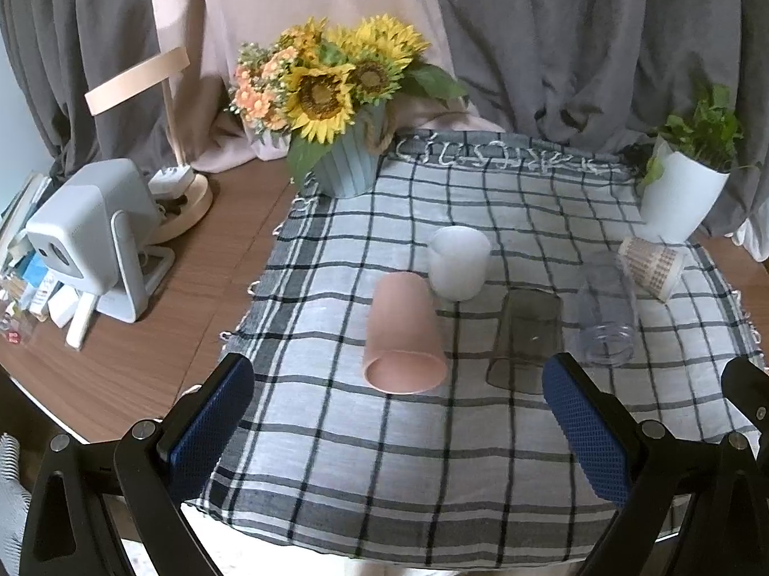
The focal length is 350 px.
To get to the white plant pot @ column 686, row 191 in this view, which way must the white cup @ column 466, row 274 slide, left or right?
right
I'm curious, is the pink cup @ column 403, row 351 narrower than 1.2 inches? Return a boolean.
false
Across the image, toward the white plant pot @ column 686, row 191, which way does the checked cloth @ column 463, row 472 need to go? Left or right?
right
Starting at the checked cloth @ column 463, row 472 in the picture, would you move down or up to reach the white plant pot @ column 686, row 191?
up
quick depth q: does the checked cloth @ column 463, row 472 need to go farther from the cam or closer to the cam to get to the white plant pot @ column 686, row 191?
farther
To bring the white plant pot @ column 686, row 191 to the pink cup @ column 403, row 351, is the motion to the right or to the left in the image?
left
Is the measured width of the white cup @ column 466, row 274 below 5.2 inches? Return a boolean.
true
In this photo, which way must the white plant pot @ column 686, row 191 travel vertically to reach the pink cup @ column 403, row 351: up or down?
down
